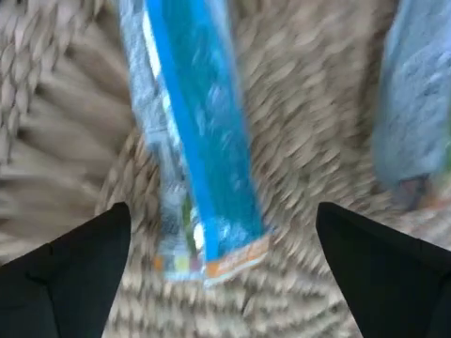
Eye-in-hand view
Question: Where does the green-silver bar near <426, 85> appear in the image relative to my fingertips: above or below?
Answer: Above

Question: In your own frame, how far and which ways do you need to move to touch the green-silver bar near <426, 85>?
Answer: Right: 7.2 cm; up: 4.5 cm; forward: 2.0 cm

